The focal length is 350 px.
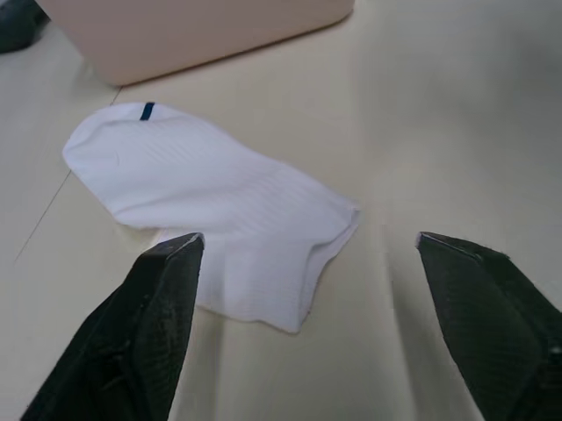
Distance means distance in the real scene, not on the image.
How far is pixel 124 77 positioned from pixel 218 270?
183 mm

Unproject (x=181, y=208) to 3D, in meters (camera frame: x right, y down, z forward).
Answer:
(-0.046, 0.000, 0.161)

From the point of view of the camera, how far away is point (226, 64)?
25.3cm

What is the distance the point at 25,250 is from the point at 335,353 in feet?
0.573

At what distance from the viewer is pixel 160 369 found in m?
0.066

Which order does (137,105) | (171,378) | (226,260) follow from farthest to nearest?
(137,105), (226,260), (171,378)

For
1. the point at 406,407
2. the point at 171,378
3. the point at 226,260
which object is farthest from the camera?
the point at 226,260

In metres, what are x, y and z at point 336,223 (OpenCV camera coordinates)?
(0.023, 0.006, 0.143)

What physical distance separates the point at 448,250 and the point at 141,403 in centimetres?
7.3

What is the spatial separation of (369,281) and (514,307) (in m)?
0.070

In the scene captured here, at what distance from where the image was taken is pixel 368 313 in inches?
4.89

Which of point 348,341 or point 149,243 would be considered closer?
point 348,341

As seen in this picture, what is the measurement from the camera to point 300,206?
0.149 metres

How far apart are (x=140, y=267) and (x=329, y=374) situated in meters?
0.076

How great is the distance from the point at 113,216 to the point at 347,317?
124 mm

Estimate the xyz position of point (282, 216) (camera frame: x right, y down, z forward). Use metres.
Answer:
(0.001, 0.003, 0.147)

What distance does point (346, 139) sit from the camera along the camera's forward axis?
17.8 centimetres

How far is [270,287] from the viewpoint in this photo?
0.133 meters

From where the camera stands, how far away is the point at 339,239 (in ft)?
0.462

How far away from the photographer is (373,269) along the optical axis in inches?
5.26

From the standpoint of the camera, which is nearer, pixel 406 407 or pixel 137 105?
pixel 406 407

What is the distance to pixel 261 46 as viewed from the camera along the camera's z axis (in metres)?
0.256

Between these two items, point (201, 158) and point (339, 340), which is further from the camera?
point (201, 158)
